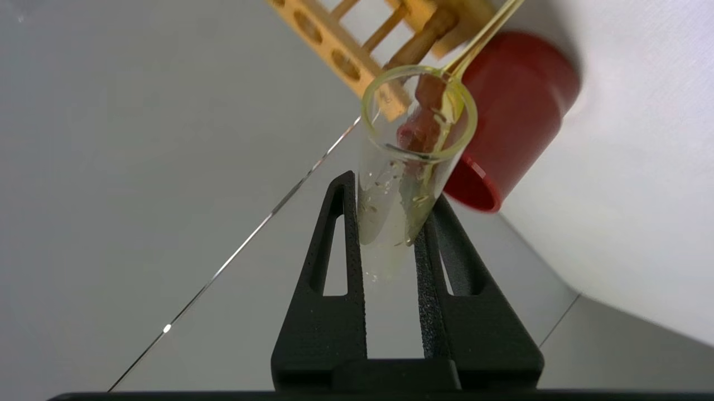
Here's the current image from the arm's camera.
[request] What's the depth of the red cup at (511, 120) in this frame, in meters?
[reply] 0.207 m
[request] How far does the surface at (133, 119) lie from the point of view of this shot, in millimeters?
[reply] 385 mm
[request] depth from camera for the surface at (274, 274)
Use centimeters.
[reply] 43.3 cm
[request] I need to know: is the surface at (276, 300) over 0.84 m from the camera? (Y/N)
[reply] N
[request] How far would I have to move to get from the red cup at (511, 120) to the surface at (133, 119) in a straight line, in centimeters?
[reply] 37.5 cm
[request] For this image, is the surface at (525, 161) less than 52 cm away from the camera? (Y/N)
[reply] Y
